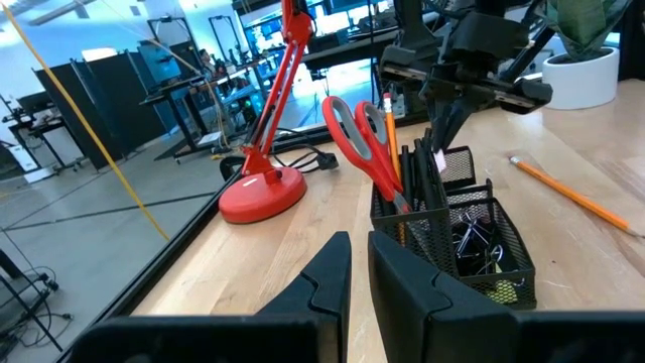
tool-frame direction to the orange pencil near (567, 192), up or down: down
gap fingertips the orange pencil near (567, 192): 0.331 m
